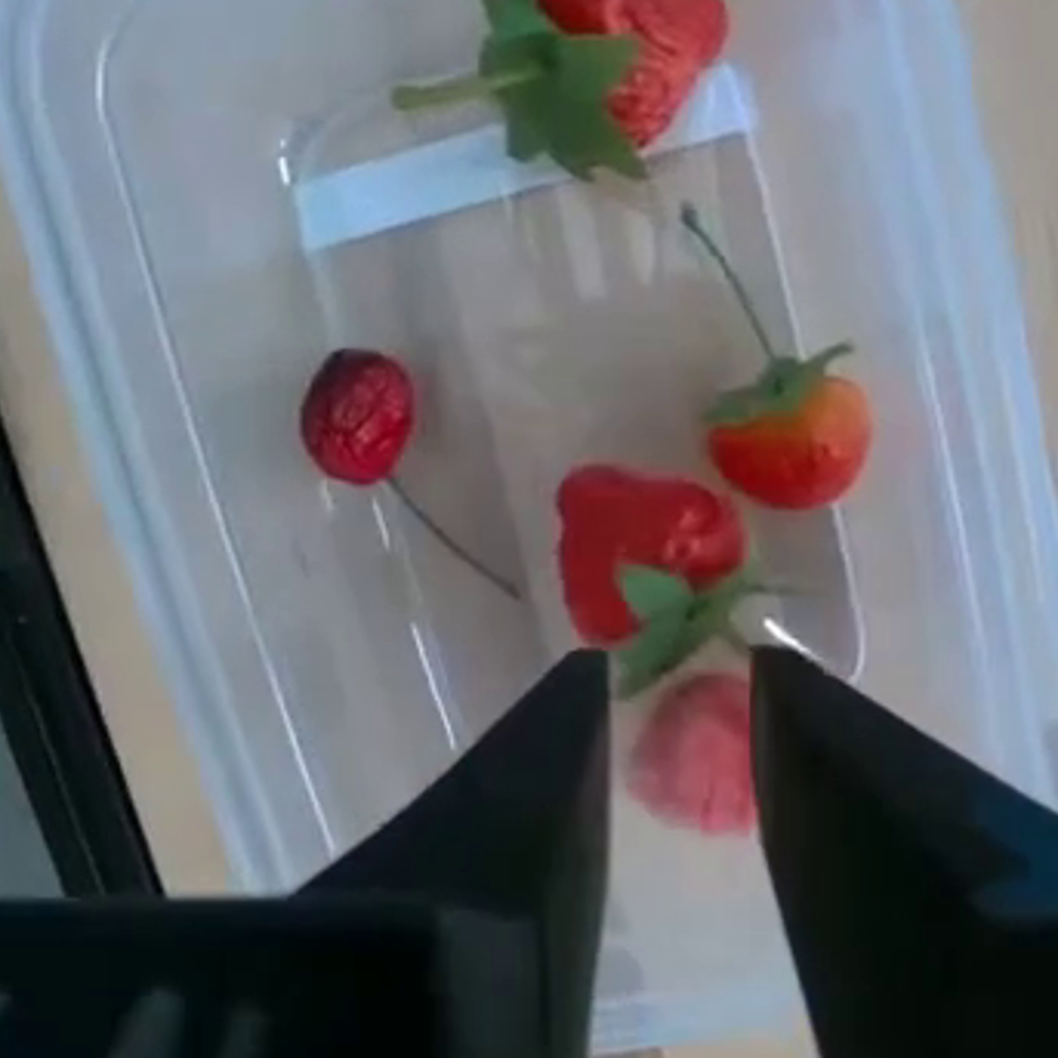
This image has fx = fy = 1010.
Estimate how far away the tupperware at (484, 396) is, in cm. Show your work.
Actual size ≈ 18.0 cm
Edges: (87, 429), (1025, 353)
Apparent size = √((1025 − 87)² + (429 − 353)²) = 941 px
Depth = focal length × actual size / apparent size = 1010 × 18.0 / 941 = 19.3 cm
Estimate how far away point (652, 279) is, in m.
0.18
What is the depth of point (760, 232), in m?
0.18
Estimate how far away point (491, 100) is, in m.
0.18
